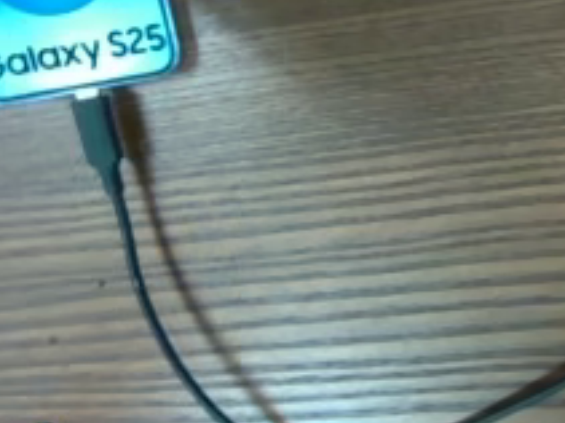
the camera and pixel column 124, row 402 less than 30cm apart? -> no
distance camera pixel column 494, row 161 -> In camera coordinates, pixel column 494, row 161 has a depth of 27.3cm.
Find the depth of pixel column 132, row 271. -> From where the picture was taken, pixel column 132, row 271 is about 34.0cm away.
